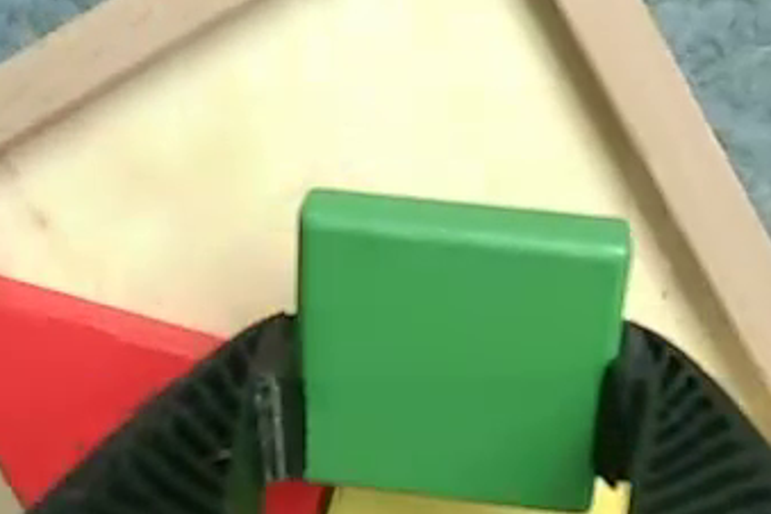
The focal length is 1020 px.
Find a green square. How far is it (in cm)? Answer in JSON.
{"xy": [460, 342], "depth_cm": 11.3}
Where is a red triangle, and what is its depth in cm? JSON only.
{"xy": [23, 355], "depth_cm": 14.4}
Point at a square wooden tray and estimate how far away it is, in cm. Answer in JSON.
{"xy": [660, 137], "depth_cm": 14.1}
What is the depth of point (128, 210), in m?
0.15
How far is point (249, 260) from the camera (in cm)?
14.9
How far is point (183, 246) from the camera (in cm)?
14.9
